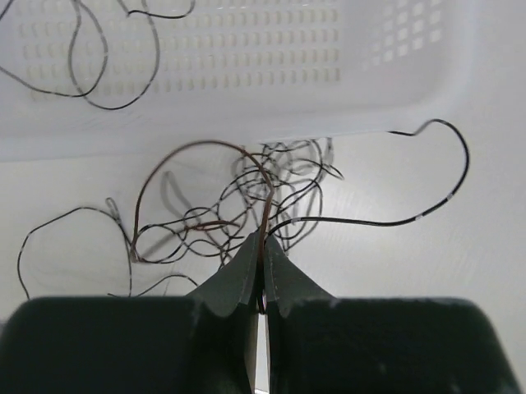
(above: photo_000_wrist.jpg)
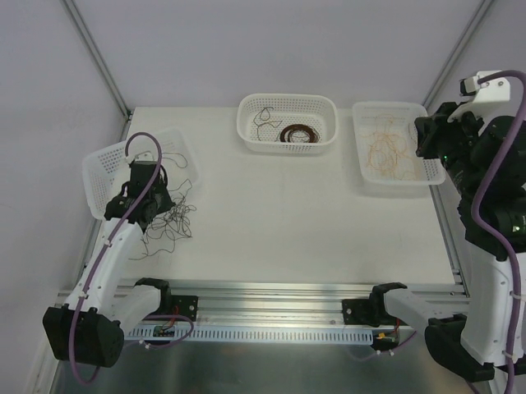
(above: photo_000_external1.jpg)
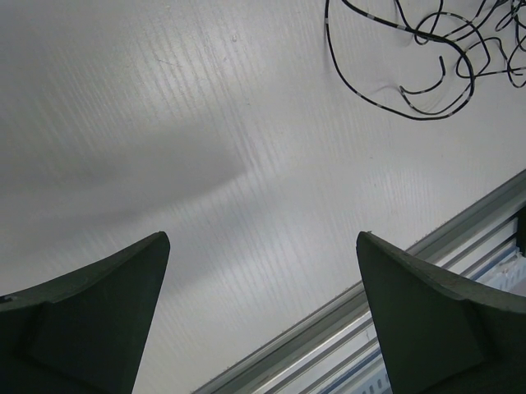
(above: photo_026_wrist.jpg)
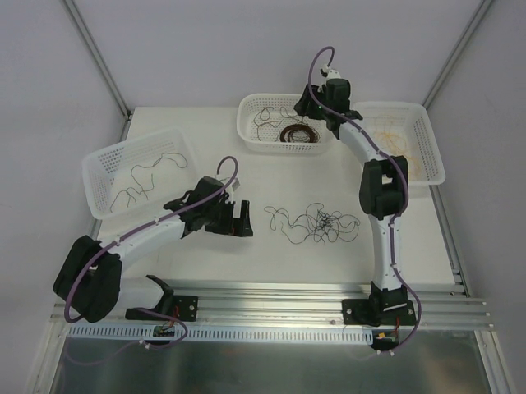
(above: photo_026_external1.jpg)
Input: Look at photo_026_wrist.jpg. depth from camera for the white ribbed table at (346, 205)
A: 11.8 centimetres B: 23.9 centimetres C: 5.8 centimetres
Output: B
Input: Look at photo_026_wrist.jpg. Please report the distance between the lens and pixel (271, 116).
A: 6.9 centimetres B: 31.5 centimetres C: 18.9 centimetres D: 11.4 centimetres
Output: C
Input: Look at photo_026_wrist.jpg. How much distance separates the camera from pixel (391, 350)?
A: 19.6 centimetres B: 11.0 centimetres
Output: B
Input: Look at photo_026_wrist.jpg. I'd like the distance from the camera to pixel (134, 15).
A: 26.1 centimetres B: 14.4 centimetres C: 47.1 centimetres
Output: B
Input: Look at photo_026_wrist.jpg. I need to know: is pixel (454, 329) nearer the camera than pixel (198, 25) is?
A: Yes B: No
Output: A
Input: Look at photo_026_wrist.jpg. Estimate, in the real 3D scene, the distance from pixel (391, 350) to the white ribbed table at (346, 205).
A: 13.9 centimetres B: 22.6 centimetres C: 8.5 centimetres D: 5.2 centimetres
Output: A
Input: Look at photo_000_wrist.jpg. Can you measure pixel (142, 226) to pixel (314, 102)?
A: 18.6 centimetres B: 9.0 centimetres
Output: A
